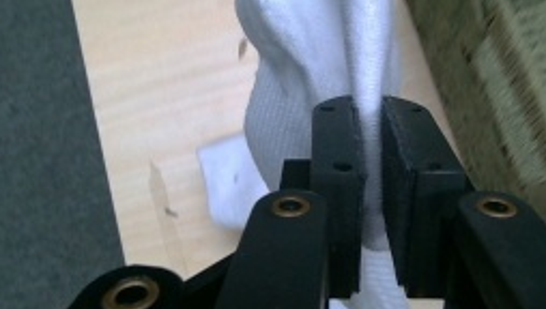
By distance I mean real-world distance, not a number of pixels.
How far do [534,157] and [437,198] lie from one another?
16.4 centimetres

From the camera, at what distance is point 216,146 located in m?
0.300

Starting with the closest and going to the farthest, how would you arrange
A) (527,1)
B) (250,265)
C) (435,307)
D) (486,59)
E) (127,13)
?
1. (250,265)
2. (486,59)
3. (435,307)
4. (527,1)
5. (127,13)

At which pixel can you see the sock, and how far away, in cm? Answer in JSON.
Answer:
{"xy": [332, 50], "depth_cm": 14.2}

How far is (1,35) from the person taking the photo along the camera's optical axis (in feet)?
3.677

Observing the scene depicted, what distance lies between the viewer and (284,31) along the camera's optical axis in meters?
0.148

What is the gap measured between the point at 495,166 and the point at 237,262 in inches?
9.25

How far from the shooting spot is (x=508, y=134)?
23.4 cm

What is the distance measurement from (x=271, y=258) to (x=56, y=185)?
1.055m

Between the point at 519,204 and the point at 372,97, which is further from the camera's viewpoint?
the point at 372,97

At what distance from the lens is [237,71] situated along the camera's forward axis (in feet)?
1.118

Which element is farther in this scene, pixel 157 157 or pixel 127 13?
pixel 127 13

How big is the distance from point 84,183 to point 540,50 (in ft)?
3.017

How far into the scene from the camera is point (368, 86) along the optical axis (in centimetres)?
12.2

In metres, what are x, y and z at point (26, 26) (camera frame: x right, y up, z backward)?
(-0.548, 0.289, -1.118)

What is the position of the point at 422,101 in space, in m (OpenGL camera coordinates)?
(0.106, 0.037, -0.318)

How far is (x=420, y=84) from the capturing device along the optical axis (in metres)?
0.322

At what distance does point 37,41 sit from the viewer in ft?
3.630
